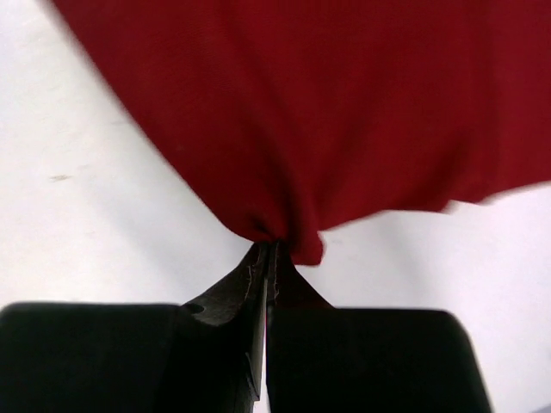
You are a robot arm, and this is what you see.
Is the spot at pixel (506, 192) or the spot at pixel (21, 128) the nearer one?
Should be the spot at pixel (21, 128).
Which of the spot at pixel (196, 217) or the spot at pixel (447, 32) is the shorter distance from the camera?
That's the spot at pixel (447, 32).
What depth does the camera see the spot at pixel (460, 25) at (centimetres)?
Maybe 13.2 cm.
